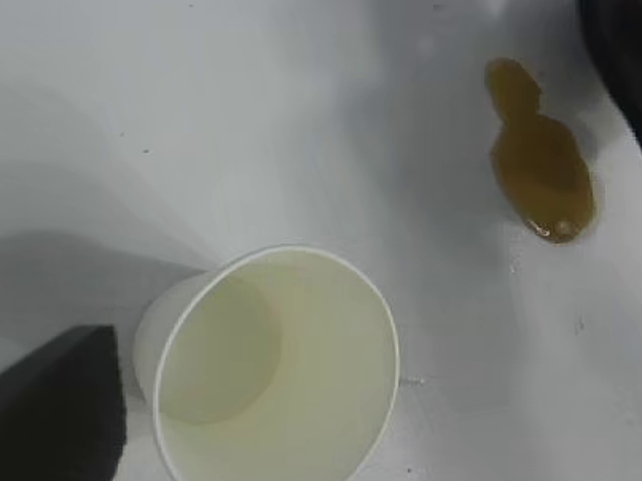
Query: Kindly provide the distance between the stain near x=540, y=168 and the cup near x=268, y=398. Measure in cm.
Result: 15.6 cm
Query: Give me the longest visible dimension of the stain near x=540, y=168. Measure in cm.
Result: 8.9 cm
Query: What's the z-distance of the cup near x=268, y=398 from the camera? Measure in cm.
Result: 29.8 cm
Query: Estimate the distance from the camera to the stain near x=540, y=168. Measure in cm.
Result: 37.0 cm
